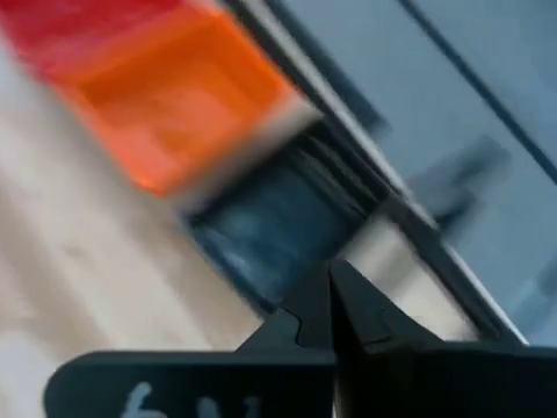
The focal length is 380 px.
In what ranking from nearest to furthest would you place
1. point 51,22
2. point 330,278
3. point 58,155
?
1. point 330,278
2. point 51,22
3. point 58,155

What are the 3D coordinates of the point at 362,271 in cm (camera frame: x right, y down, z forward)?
(9.4, 6.9, 41.9)

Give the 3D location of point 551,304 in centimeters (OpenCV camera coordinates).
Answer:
(110.6, 38.8, 149.0)

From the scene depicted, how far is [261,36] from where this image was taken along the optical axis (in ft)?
1.544

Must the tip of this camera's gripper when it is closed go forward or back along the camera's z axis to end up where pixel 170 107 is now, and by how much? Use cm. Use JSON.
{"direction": "forward", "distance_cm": 23.0}

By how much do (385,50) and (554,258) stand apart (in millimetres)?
1160

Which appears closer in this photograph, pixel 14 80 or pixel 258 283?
pixel 258 283

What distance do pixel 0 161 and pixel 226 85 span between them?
235mm

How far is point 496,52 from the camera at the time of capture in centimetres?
187.1

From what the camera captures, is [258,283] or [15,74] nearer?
[258,283]

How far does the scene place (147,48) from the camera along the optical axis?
0.319 metres

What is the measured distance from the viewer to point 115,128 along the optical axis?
1.044 feet

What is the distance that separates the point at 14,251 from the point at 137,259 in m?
0.109

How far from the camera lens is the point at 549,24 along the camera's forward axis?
80.34 inches

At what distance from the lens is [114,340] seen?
1.129 feet

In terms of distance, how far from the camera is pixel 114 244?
0.370 metres

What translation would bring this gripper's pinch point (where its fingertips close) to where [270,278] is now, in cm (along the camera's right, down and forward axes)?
(-1.8, 3.8, 20.4)

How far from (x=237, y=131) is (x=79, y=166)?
7.12 inches

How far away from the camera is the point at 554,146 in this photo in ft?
5.793

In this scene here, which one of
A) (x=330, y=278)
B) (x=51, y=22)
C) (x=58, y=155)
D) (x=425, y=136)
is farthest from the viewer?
(x=425, y=136)

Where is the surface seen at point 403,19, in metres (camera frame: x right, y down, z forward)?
(0.598, -0.908, 1.791)

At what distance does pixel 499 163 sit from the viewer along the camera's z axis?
1652 millimetres

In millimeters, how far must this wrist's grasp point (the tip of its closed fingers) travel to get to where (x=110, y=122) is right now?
276

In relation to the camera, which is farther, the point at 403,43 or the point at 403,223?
the point at 403,43

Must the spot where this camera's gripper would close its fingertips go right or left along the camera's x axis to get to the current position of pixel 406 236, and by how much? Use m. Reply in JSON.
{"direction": "right", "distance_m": 0.140}

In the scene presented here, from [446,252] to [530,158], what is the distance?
1.624 m

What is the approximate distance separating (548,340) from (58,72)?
1.780 meters
